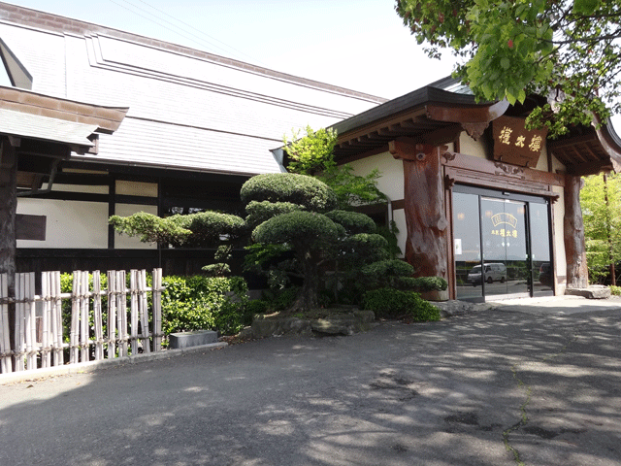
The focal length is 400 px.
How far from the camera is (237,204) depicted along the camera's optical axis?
9945 millimetres

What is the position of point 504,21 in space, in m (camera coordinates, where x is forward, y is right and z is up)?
(3.45, 1.66, 1.81)

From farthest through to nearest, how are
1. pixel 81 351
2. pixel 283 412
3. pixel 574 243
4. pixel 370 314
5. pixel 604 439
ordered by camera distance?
pixel 574 243 → pixel 370 314 → pixel 81 351 → pixel 283 412 → pixel 604 439

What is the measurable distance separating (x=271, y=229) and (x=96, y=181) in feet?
14.9

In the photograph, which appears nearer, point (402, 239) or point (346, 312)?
point (346, 312)

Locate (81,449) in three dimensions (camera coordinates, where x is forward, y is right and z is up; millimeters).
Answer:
(2844, -1617, -1535)

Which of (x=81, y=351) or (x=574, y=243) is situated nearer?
(x=81, y=351)

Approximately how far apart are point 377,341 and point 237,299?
2700mm

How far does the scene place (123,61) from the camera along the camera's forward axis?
490 inches

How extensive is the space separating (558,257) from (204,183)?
10.1 metres

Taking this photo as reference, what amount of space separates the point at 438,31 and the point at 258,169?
5.01 m

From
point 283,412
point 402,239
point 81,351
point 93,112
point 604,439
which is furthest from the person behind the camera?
point 402,239

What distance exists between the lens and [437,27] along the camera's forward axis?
5742 millimetres

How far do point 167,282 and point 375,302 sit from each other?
3924mm

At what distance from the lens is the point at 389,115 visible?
798cm

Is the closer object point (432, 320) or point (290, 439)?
point (290, 439)

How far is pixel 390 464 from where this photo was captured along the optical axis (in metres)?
2.50

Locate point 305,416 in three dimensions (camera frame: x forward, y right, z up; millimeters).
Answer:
(3340, -44, -1520)

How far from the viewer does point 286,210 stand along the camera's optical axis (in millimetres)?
7348

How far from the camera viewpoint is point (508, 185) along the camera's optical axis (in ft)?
33.6

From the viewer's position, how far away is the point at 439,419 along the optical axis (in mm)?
3180

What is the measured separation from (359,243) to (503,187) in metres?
5.20

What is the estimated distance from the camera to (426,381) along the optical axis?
4172 millimetres
